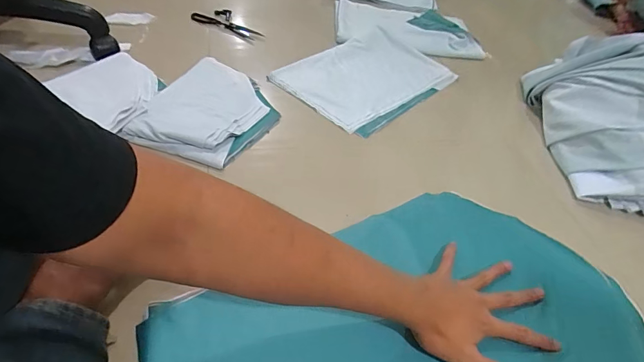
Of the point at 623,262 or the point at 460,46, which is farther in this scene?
the point at 460,46

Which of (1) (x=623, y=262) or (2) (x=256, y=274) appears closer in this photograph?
(2) (x=256, y=274)

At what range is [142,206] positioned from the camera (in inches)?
9.94

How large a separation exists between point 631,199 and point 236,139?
0.69 metres

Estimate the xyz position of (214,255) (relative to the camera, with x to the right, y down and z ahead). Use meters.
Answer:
(-0.084, 0.058, 0.297)

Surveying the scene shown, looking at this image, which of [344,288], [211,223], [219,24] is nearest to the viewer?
[211,223]

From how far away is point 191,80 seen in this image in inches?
32.28

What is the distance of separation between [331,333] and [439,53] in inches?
33.03

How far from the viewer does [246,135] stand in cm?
69.4

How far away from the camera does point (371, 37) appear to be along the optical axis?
1.03 meters

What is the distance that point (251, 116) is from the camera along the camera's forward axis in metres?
0.73

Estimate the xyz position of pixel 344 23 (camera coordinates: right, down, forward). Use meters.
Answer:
(0.067, -0.460, 1.116)

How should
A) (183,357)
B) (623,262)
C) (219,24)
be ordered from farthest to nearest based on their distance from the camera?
(219,24) → (623,262) → (183,357)

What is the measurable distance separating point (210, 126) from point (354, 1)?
30.32 inches

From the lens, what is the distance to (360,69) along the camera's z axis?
2.962 feet

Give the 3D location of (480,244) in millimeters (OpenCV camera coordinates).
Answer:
(226, 91, 545)

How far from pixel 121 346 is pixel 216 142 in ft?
1.09

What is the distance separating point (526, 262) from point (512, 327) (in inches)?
4.49

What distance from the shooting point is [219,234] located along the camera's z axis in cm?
29.2

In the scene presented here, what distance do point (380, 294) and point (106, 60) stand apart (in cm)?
75.5

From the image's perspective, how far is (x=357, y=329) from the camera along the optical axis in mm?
449

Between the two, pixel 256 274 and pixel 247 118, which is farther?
pixel 247 118

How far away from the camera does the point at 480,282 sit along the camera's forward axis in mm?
506
